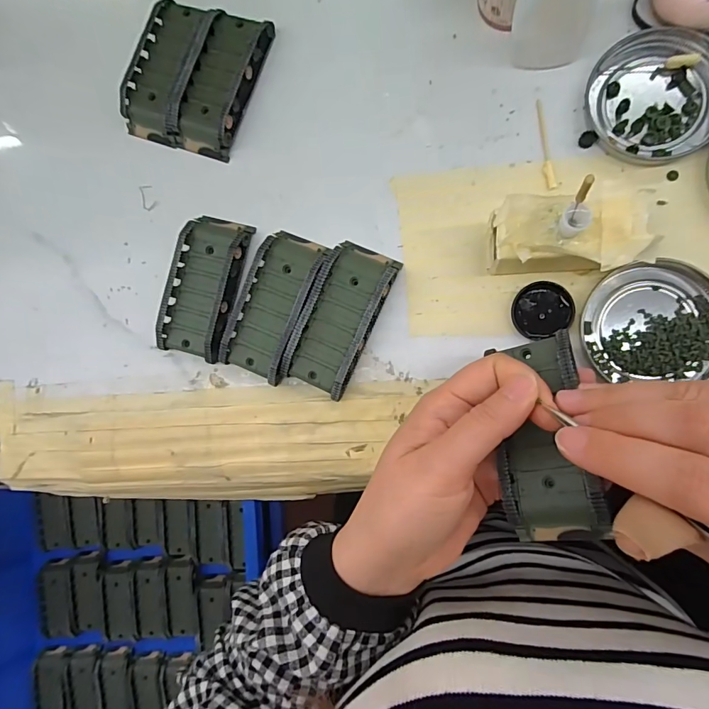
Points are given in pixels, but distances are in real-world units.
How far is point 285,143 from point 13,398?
0.920 ft

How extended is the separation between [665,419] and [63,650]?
738 mm

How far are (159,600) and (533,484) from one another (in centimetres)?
53.2

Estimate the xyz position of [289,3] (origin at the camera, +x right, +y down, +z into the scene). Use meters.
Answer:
(-0.045, -0.249, 0.318)

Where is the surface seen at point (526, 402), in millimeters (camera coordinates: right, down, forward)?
(77, 22, 184)

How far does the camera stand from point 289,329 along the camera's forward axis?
0.907ft

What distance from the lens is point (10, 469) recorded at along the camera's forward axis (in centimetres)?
33.6

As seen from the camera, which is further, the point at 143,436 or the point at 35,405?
the point at 35,405

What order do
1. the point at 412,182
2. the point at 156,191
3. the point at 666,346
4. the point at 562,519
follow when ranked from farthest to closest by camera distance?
the point at 156,191
the point at 412,182
the point at 666,346
the point at 562,519

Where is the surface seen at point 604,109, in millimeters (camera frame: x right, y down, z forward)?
(156, -152, 265)

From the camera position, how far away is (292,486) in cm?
28.4

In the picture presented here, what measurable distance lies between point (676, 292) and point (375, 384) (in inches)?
7.48

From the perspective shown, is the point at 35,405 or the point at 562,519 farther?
the point at 35,405

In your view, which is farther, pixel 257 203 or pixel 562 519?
pixel 257 203

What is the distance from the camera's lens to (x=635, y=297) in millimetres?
251

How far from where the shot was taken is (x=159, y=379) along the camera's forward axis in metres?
0.314

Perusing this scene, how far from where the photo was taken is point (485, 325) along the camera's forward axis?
26.7 cm

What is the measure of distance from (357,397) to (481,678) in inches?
6.37

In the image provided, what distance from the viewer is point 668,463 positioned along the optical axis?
13.0 cm

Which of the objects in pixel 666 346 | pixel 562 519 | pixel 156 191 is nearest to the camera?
pixel 562 519

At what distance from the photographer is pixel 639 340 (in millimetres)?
246

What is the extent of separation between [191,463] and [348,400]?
0.117 metres

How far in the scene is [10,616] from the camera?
0.550m
